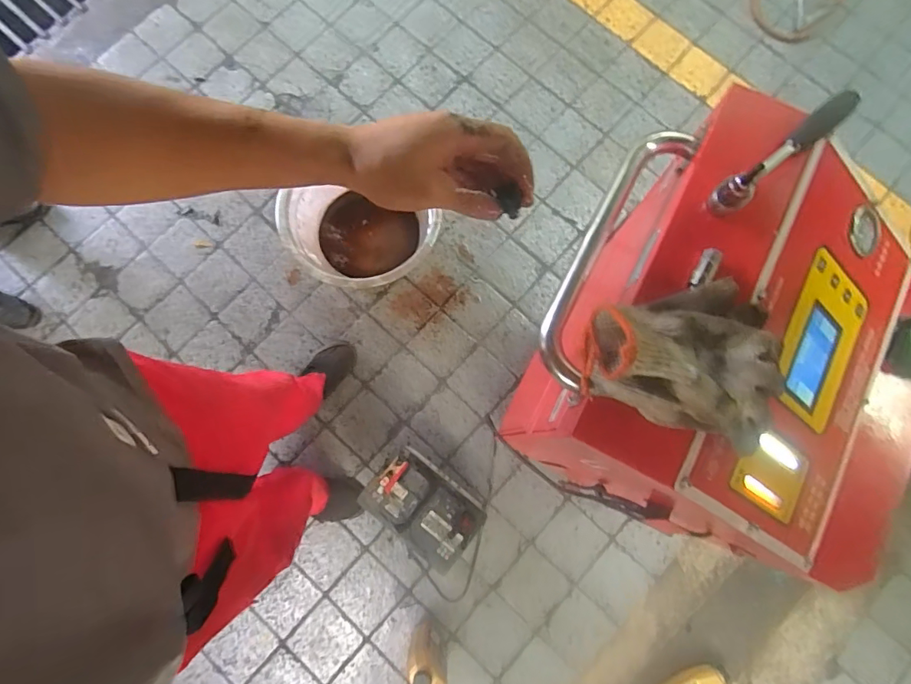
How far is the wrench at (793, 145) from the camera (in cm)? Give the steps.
Edges: (711, 211), (859, 95)
True span parallel to the image plane ≈ 18.1 cm
Span in the image = √((859 - 711)² + (211 - 95)²) = 188 px
Focal length ≈ 490 px
Depth = focal length × true span / span in the image = 490 × 18.1 / 188 = 47.2 cm
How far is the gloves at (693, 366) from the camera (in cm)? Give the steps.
Edges: (582, 375), (782, 375)
True span parallel to the image plane ≈ 17.0 cm
Span in the image = 782 - 582 = 200 px
Depth = focal length × true span / span in the image = 490 × 17.0 / 200 = 41.6 cm
